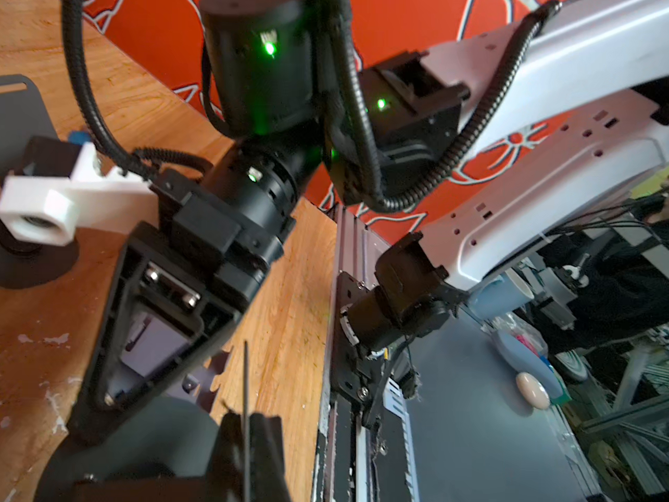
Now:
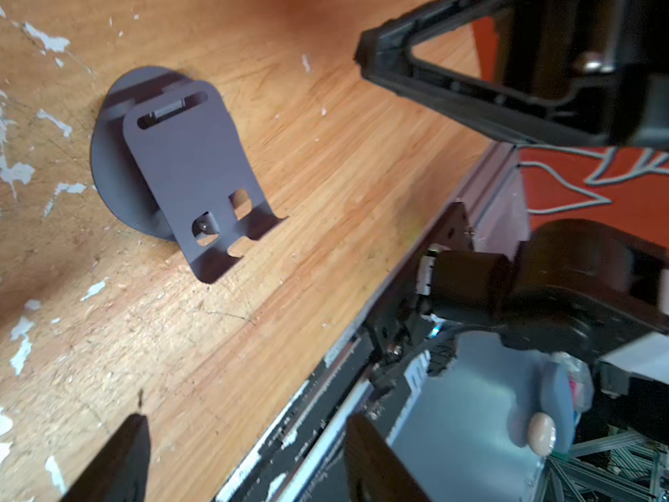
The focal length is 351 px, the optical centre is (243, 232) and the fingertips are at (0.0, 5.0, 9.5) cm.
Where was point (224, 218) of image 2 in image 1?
[199, 374]
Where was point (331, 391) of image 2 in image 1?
[341, 453]
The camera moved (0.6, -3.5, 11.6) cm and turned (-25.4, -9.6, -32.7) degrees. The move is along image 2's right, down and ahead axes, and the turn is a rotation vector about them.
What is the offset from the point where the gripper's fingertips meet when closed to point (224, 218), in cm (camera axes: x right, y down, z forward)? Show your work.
Match in image 1: (199, 374)
Lens distortion: small, but non-square pixels can throw off triangulation
Depth by eye ≈ 18.4 cm
Right of the camera = (x - centre x) × depth / focal length = (224 - 243) × 18.4 / 351 = -1.0 cm
Down from the camera = (y - centre y) × depth / focal length = (218 - 232) × 18.4 / 351 = -0.7 cm
Offset = (right, down, depth) - fingertips = (-1.0, -0.7, 18.4) - (0.0, 5.0, 9.5) = (-1.0, -5.7, 8.9) cm
Between the fingers? no
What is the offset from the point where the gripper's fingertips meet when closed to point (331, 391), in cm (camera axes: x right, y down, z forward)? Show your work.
Match in image 1: (341, 453)
Lens distortion: small
With the camera's turn undone = (341, 453) rotated by (25.4, 9.6, 32.7) degrees = (303, 313)
Shift in y = 313 - 391 = -78 px
Pixels from centre = 313 - 232 = 81 px
Depth = (focal length × move down - pixels from centre × move ahead) / shift = (351 × (-3.5) - 81 × 11.6) / (-78) = (-1228.5 - 939.6) / (-78) = -2168.1 / (-78) = 27.8 cm
Right of the camera ≈ 7.0 cm
Down from the camera ≈ 11.8 cm
Offset = (right, down, depth) - fingertips = (7.0, 11.8, 27.8) - (0.0, 5.0, 9.5) = (7.0, 6.8, 18.3) cm
Between the fingers? no
